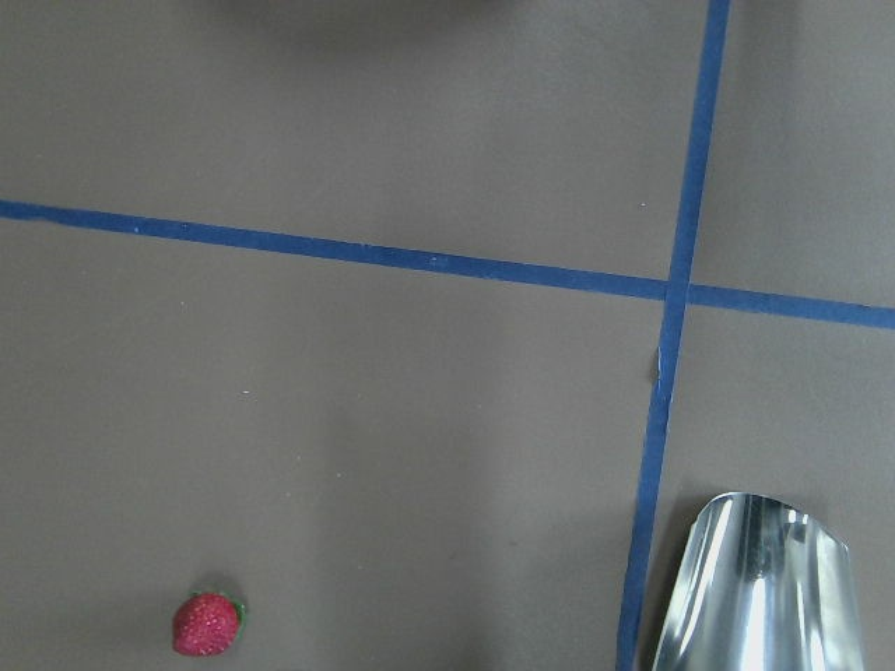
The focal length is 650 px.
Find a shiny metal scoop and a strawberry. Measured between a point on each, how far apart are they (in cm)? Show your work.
Shiny metal scoop: pixel (762, 600), depth ≈ 31.3 cm
Strawberry: pixel (210, 618), depth ≈ 32.7 cm
Gap across the image ≈ 27.3 cm
Depth gap = 32.7 − 31.3 = 1.4 cm
Straight-line distance = √(gap across the image² + depth gap²) = √(27.3² + 1.4²) = 27.3 cm
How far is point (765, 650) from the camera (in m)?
0.311
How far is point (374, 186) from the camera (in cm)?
33.8
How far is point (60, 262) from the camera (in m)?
0.355
